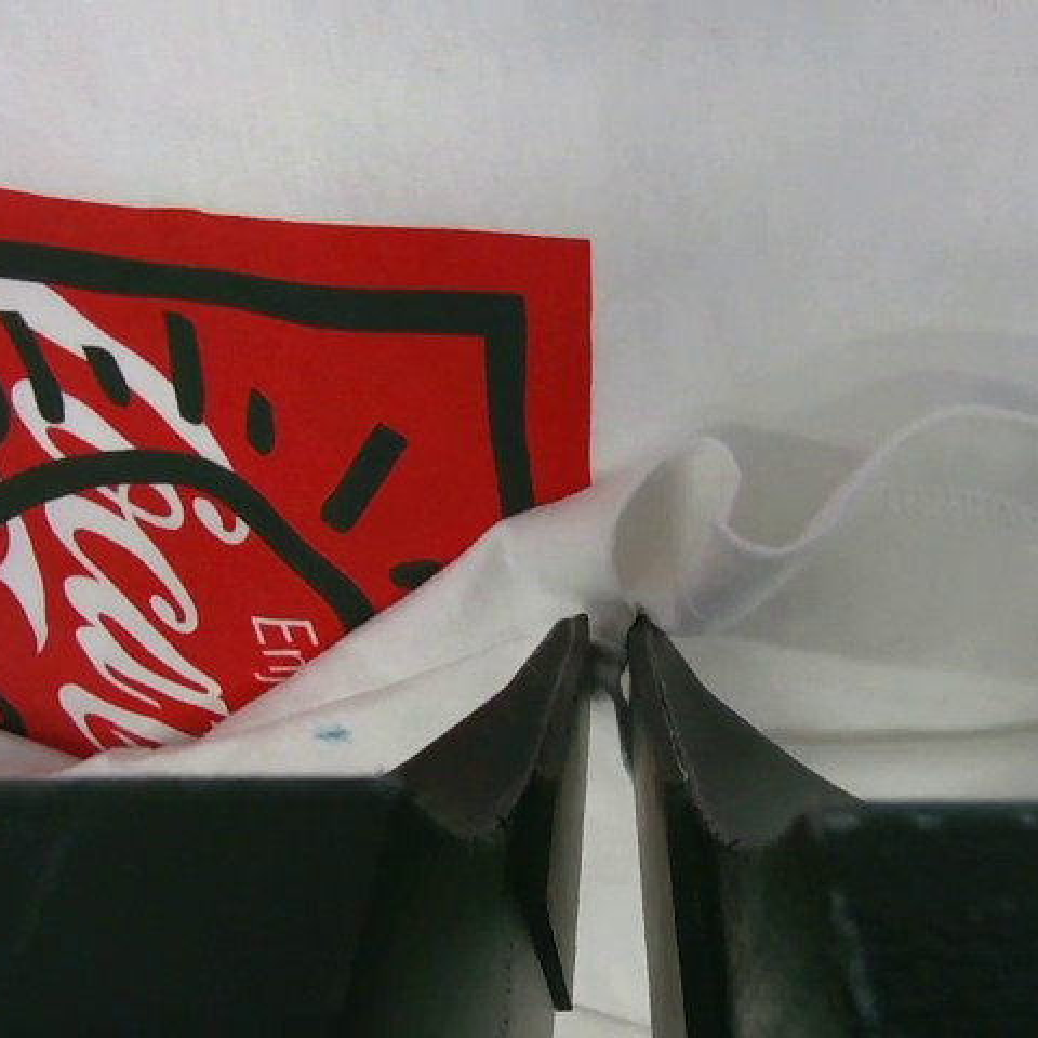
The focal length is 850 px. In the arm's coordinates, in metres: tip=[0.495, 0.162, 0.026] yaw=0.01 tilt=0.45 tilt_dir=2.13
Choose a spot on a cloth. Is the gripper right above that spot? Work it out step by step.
Cloth: pixel (868, 217)
Where the gripper would land: (617, 609)
Error right in the picture ≈ 0.035 m
Error up in the picture ≈ 0.070 m
Picture right, in the arm's axes = (cos(yaw), sin(yaw)) = (cos(0.01), sin(0.01)) = (1.000, 0.010)
Picture up, in the arm's axes = (-sin(yaw), cos(yaw)) = (-0.010, 1.000)
Move = error right × picture right + error up × picture up = 0.035 × (1.000, 0.010) + 0.070 × (-0.010, 1.000) = (0.034, 0.070) m
Goal = tip + move = (0.495, 0.162) + (0.034, 0.070) = (0.529, 0.232) m
Distance to move = √(0.034² + 0.070²) = 0.078 m
Lined up (within 0.02 m)? 0.078 ≥ 0.02, so no
